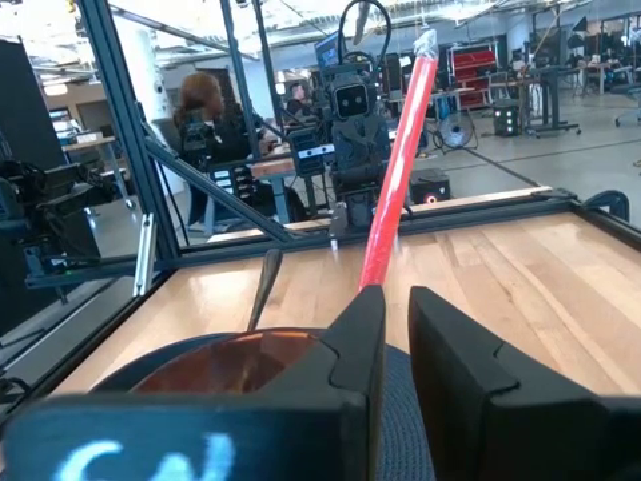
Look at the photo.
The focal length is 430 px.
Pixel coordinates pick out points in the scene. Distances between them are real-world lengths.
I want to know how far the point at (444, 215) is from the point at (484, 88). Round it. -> Just about 429 cm.
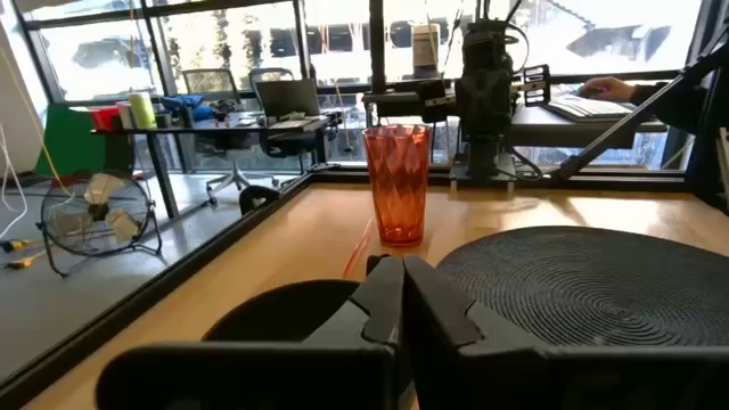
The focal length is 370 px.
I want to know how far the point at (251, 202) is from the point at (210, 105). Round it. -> Just about 188 cm.
